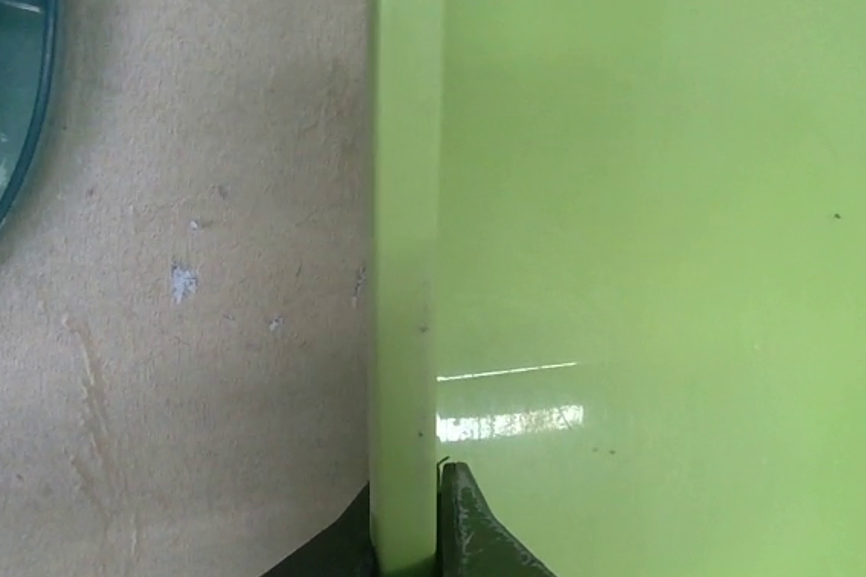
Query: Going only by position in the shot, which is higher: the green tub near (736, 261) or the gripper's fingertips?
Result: the green tub near (736, 261)
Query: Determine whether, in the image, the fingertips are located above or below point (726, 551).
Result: above
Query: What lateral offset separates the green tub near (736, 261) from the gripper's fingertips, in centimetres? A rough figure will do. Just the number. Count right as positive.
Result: 9
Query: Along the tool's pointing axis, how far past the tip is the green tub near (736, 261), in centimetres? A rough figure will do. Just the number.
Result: 7
